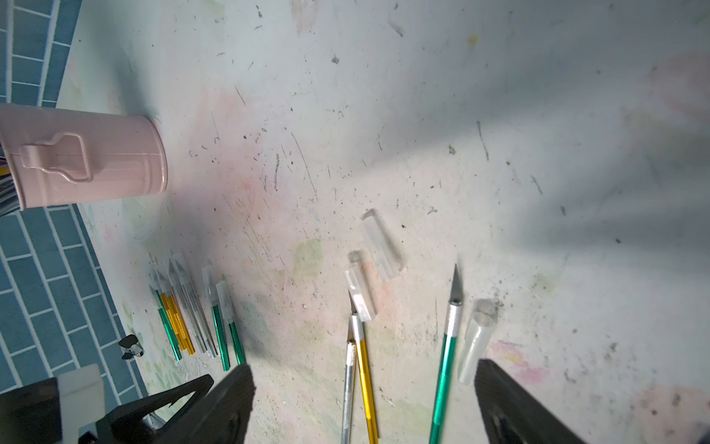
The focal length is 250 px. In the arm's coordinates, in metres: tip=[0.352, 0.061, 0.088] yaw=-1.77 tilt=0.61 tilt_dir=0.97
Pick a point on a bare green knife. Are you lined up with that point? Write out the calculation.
Bare green knife: at (446, 346)
Going straight down, the gripper lands at: (427, 289)
Gap right in the picture ≈ 0.015 m
Gap up in the picture ≈ -0.030 m
Picture right, in the arm's axes = (cos(yaw), sin(yaw)) = (cos(-1.77), sin(-1.77)) = (-0.198, -0.980)
Picture up, in the arm's axes = (-sin(yaw), cos(yaw)) = (0.980, -0.198)
Move = gap right * picture right + gap up * picture up = 0.015 * (-0.198, -0.980) + (-0.030) * (0.980, -0.198) = (-0.032, -0.009) m
New position = tip + move = (0.352, 0.061) + (-0.032, -0.009) = (0.320, 0.052) m
Length of the move = sqrt((-0.032)^2 + (-0.009)^2) = 0.033 m
Lined up (within 0.02 m)? 0.033 >= 0.02, so no
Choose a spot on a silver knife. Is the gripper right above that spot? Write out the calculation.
Silver knife: at (348, 384)
Going straight down, the gripper lands at: (427, 289)
Gap right in the picture ≈ -0.061 m
Gap up in the picture ≈ -0.098 m
Picture right, in the arm's axes = (cos(yaw), sin(yaw)) = (cos(-1.77), sin(-1.77)) = (-0.198, -0.980)
Picture up, in the arm's axes = (-sin(yaw), cos(yaw)) = (0.980, -0.198)
Move = gap right * picture right + gap up * picture up = -0.061 * (-0.198, -0.980) + (-0.098) * (0.980, -0.198) = (-0.084, 0.079) m
New position = tip + move = (0.352, 0.061) + (-0.084, 0.079) = (0.268, 0.140) m
Length of the move = sqrt((-0.084)^2 + 0.079^2) = 0.115 m
Lined up (within 0.02 m)? 0.115 >= 0.02, so no
